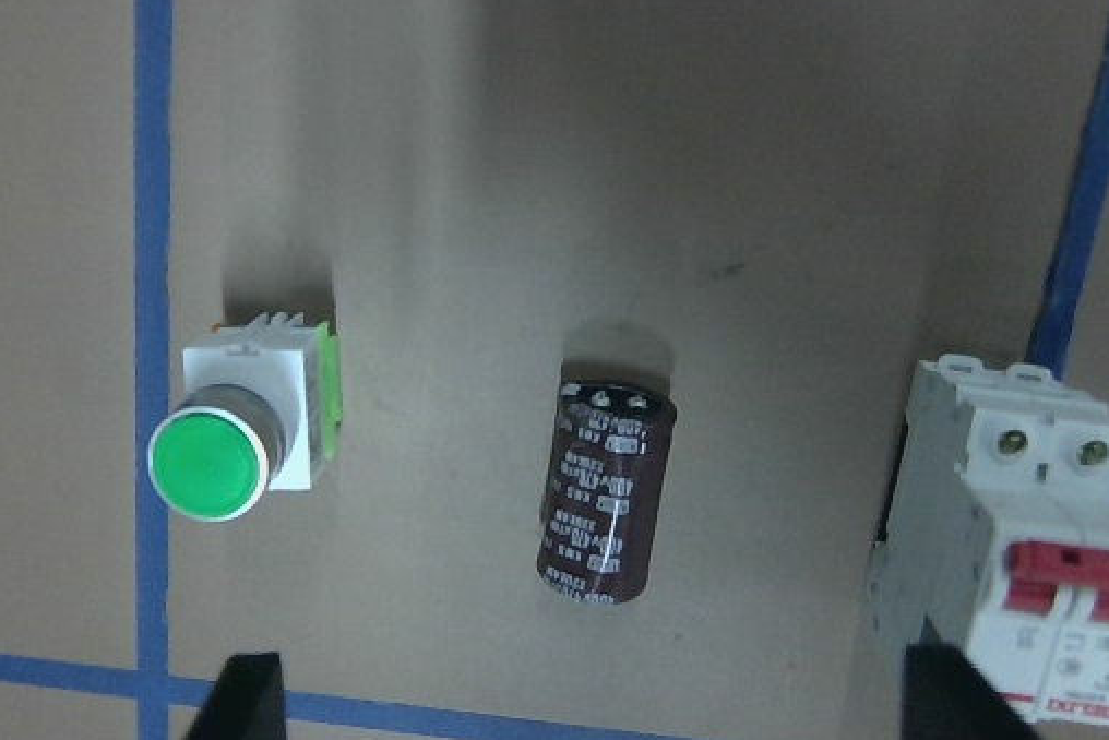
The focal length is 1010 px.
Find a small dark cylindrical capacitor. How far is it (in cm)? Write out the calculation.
Position in the image: (614, 426)
Opposite edges: (587, 601), (620, 383)
Size in the image = sqrt((620 - 587)**2 + (601 - 383)**2) = 220 px
Actual size ~ 5.8 cm
Distance = focal length * actual size / size in the image = 1010 * 5.8 / 220 = 26.6 cm
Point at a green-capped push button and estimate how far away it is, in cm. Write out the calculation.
Position in the image: (206, 463)
Opposite edges: (153, 439), (258, 492)
Size in the image = sqrt((258 - 153)**2 + (492 - 439)**2) = 118 px
Actual size ~ 2.6 cm
Distance = focal length * actual size / size in the image = 1010 * 2.6 / 118 = 22.3 cm
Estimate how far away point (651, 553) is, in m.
0.291
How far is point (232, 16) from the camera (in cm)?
26.2
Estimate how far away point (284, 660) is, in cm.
30.9
